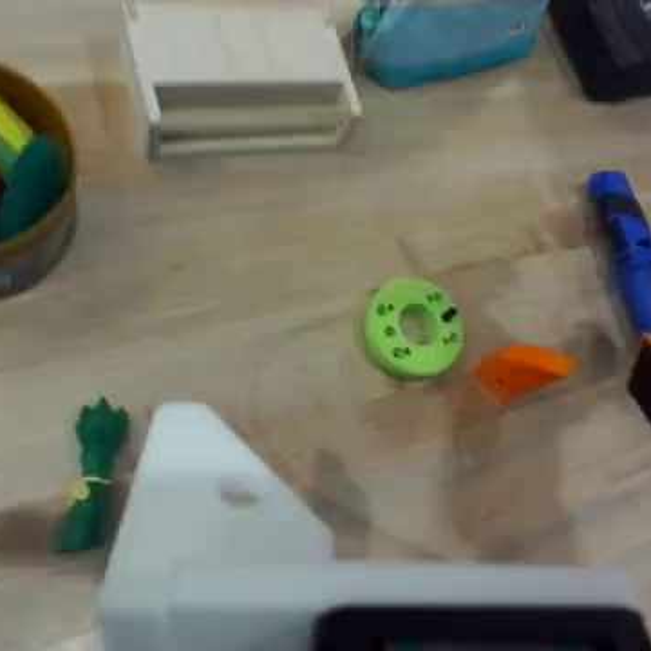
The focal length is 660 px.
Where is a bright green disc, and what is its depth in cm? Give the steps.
Pixel: (415, 358)
Opposite edges: (412, 279), (412, 378)
Span in the image = 378 - 279 = 99 px
Real span ≈ 8.8 cm
Depth = focal length × real span / span in the image = 660 × 8.8 / 99 = 58.7 cm
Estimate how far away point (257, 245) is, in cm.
55.9
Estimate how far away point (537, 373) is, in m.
0.528
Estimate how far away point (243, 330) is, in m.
0.530
